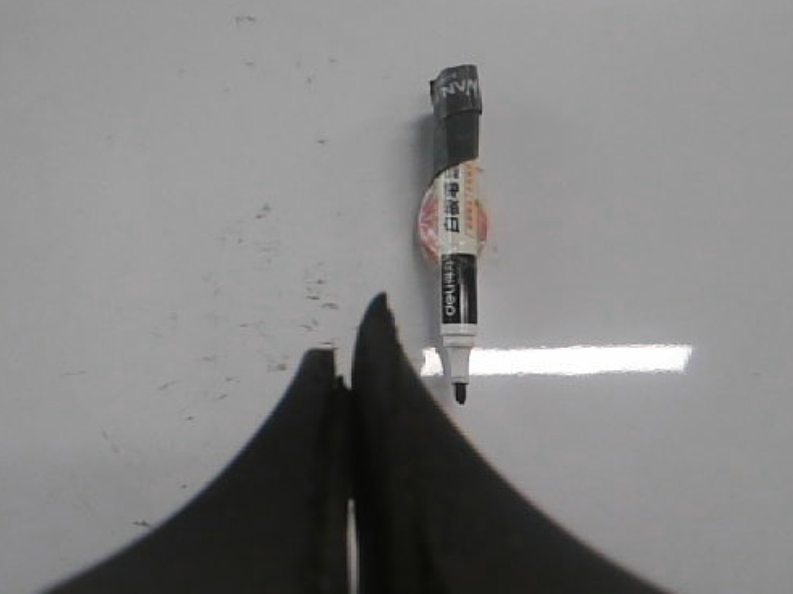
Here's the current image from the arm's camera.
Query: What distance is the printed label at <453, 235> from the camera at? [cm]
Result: It's roughly 31 cm from the lens.
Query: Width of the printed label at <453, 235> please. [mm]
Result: Around 15 mm across.
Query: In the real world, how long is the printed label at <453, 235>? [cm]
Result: Somewhere around 3 cm.
